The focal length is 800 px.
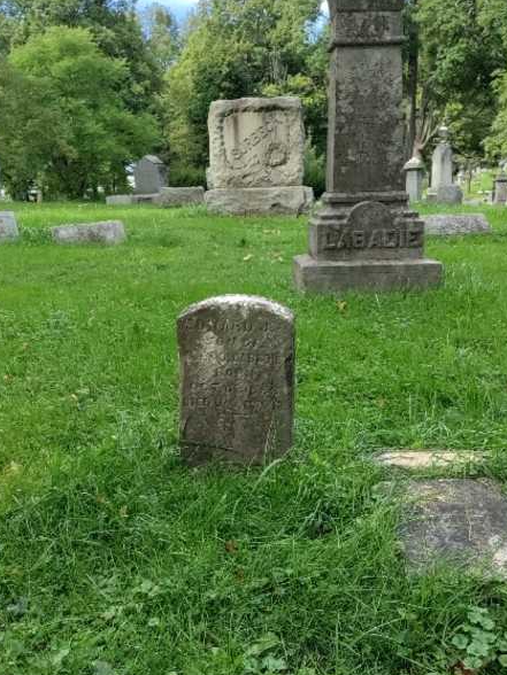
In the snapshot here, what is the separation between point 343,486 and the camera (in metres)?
3.41

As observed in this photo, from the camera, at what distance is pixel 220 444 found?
12.1 ft

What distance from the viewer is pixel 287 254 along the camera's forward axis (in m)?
10.7

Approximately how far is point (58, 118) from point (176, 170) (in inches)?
429

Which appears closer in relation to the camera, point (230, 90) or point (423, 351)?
point (423, 351)

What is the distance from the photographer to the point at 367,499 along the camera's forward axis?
10.8 ft

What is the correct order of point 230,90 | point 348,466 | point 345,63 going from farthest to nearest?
point 230,90, point 345,63, point 348,466

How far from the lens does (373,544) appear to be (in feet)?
9.83

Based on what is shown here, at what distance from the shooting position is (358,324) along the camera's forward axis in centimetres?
636

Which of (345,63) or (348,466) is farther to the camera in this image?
(345,63)

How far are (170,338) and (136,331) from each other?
0.34 m

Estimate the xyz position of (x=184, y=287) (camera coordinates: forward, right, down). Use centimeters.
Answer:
(797, -68, -48)

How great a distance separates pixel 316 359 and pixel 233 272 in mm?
3910

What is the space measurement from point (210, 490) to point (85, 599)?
30.8 inches

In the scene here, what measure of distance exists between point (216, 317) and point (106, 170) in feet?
104

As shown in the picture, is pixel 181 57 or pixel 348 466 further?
pixel 181 57

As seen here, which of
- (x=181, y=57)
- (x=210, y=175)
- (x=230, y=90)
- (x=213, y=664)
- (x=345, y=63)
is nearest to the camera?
(x=213, y=664)

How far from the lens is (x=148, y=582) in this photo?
287 centimetres

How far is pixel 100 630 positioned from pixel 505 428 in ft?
7.61

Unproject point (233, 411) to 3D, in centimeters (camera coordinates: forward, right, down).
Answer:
(365, -9, 34)

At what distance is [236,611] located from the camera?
2763 mm

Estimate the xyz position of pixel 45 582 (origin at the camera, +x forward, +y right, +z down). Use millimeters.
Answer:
(2963, -791, 933)

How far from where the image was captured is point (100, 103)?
31.3m
